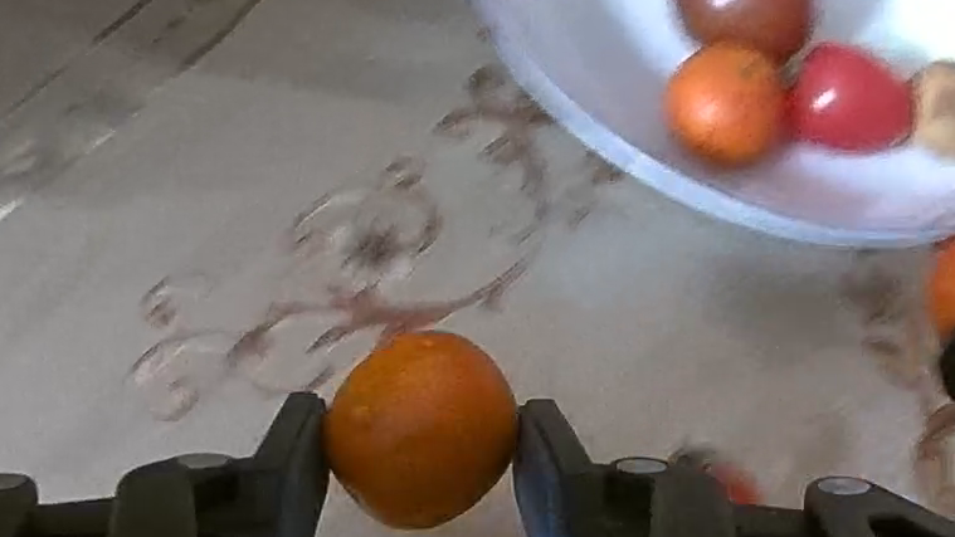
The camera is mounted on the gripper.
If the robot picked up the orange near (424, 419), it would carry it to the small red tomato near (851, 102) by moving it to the right in the frame.
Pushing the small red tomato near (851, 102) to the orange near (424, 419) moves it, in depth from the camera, closer
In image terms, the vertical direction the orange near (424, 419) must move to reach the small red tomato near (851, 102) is up.
